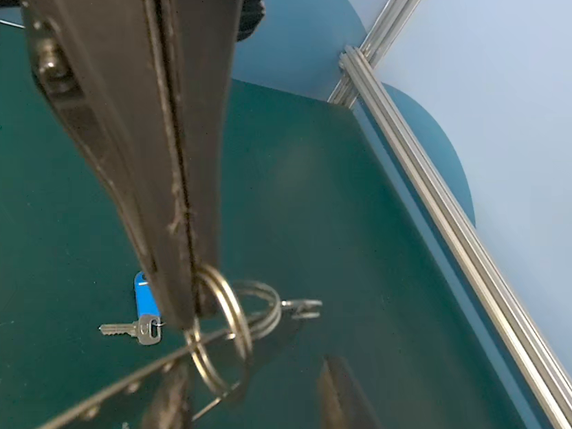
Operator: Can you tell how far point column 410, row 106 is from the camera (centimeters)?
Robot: The camera is 80.6 cm from point column 410, row 106.
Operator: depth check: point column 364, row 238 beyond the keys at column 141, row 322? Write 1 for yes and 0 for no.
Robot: 1
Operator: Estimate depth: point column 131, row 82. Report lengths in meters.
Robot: Estimated at 0.082 m.
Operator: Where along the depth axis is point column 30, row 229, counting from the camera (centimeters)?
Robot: The camera is 43.9 cm from point column 30, row 229.
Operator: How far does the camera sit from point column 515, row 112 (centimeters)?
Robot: Looks like 63.8 cm.
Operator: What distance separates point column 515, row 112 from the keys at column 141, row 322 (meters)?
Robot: Looks like 0.534 m.
